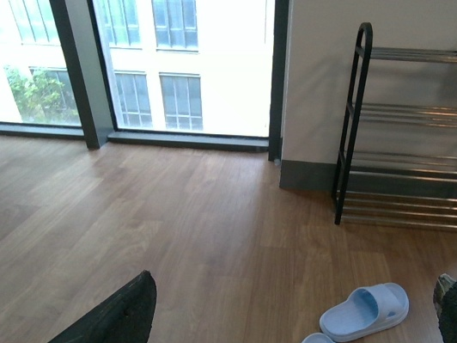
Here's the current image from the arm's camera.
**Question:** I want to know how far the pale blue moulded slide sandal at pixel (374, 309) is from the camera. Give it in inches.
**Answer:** 28.4 in

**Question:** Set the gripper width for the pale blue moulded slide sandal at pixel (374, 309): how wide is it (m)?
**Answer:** 0.093 m

